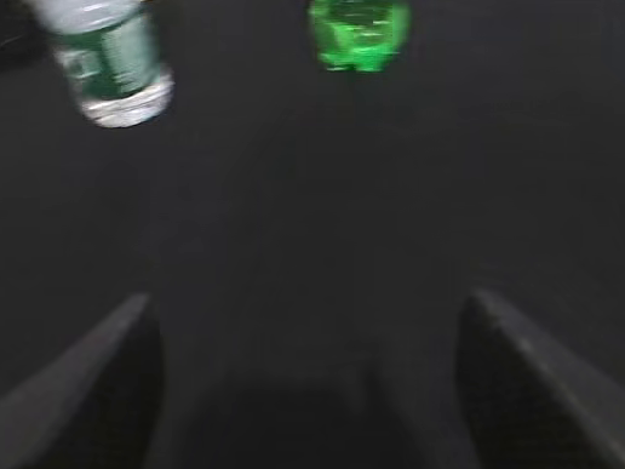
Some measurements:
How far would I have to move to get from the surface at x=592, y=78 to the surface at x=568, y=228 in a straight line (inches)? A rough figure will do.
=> 5 inches
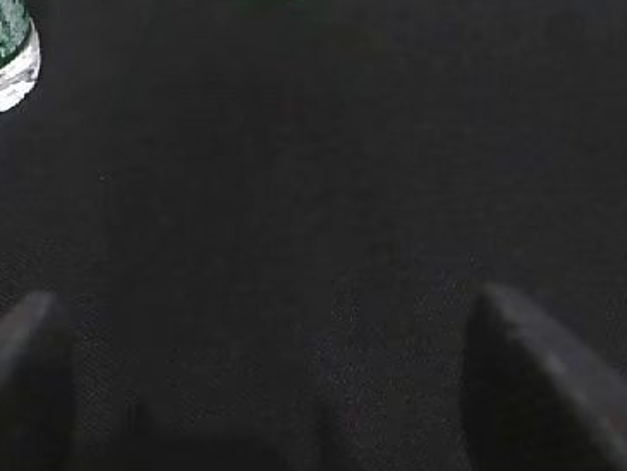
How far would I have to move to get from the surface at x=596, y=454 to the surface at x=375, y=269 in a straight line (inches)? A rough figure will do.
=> 8 inches
